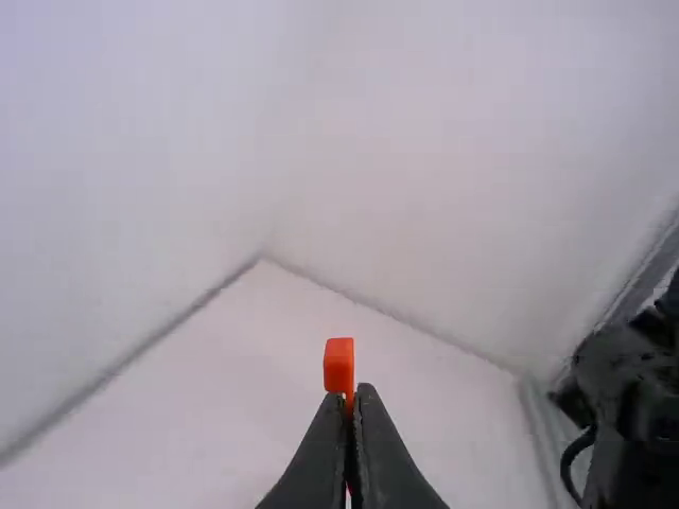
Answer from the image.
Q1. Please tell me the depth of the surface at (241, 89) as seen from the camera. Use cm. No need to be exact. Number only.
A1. 62

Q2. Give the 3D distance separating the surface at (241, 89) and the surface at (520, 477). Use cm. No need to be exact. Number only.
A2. 77

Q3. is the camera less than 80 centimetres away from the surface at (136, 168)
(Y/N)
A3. Y

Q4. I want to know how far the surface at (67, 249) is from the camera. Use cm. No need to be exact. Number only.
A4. 41

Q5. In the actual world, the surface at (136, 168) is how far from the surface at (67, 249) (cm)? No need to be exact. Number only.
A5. 12

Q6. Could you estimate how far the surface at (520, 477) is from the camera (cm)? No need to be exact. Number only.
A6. 69

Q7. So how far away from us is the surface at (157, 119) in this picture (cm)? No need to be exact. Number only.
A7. 47

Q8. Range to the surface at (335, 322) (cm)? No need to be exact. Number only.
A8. 90

